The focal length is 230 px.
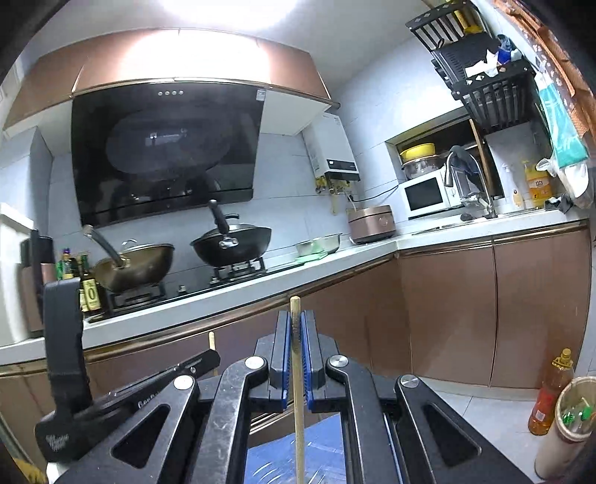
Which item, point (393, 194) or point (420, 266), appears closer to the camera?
point (420, 266)

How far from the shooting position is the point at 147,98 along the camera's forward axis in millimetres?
587

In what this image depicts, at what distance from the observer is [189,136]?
0.748 meters

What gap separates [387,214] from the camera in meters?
1.315

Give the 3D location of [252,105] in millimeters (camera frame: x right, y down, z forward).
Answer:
(-191, -704, 865)

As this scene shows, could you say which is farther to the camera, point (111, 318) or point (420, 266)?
point (420, 266)

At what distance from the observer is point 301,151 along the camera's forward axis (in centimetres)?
145.8

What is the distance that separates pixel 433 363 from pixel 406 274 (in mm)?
472

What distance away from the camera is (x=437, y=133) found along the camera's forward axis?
1.181 meters

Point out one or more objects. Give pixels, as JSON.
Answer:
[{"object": "bin", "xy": [570, 424]}, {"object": "oil bottle", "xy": [549, 395]}]

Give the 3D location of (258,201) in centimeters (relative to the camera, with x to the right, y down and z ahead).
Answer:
(-20.4, -32.7, 125.3)

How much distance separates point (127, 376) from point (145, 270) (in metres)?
0.337

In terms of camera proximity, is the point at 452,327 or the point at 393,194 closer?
the point at 452,327

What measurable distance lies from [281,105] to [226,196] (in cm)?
58.2

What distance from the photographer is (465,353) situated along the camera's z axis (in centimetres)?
72.9

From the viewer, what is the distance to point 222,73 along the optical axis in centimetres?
73.0

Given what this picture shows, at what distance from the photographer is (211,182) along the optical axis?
998mm

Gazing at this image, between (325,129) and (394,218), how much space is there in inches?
31.14
